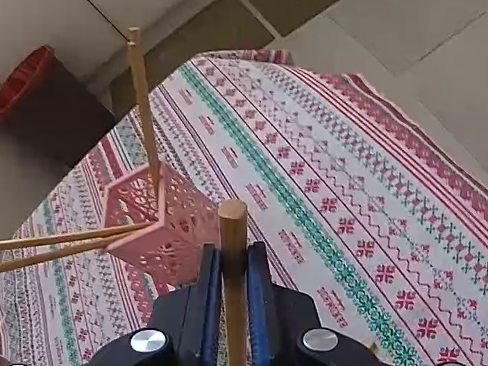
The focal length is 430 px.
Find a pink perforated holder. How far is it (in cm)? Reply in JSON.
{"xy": [166, 251], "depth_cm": 36.9}
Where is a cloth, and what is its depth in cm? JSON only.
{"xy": [409, 257], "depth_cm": 31.1}
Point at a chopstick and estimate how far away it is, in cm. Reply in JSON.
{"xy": [120, 228], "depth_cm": 37.2}
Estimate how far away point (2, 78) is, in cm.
121.3
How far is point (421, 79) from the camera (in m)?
0.72
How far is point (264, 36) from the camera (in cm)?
106.0
